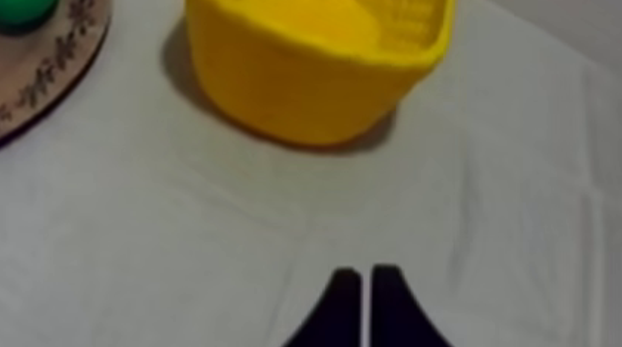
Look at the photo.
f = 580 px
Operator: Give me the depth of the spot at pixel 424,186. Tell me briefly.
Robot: Approximately 42.1 centimeters.
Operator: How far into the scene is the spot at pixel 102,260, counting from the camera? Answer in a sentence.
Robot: I'd estimate 32.3 centimeters.
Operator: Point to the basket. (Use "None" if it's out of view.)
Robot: 303,81
